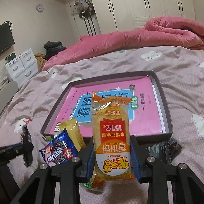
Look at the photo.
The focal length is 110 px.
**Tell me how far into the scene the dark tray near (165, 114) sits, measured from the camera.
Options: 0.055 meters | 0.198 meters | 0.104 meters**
0.198 meters

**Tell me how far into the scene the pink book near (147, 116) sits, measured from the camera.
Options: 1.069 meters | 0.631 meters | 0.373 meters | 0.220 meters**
0.220 meters

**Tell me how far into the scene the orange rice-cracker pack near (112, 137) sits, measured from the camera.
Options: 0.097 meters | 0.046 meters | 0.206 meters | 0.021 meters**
0.097 meters

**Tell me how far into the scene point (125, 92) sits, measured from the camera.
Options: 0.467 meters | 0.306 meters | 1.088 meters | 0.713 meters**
0.306 meters

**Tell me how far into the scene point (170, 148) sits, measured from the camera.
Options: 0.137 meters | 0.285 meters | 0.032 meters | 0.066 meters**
0.137 meters

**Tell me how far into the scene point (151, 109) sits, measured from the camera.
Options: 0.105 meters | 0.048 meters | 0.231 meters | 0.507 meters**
0.231 meters

